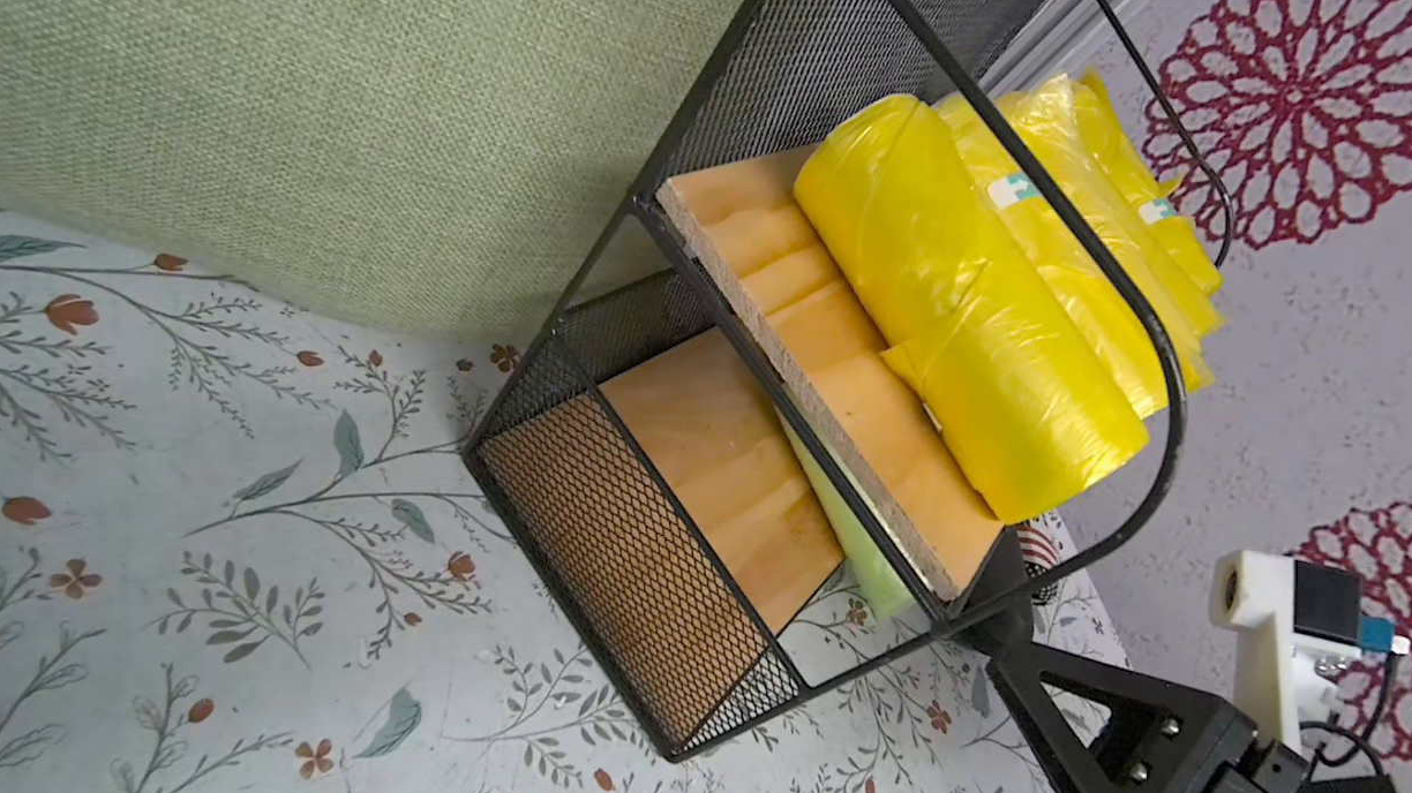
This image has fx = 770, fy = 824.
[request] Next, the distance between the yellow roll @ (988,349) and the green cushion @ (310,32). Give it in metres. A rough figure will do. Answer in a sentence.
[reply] The actual distance between the yellow roll @ (988,349) and the green cushion @ (310,32) is close to 0.21 m.
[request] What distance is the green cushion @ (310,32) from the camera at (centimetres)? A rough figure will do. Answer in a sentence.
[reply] In this image, the depth of the green cushion @ (310,32) is roughly 21 cm.
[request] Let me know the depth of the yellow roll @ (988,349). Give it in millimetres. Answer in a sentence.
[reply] In camera coordinates, the yellow roll @ (988,349) has a depth of 237 mm.
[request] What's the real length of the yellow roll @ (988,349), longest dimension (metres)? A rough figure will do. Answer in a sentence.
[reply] At its longest, the yellow roll @ (988,349) measures roughly 0.13 m.
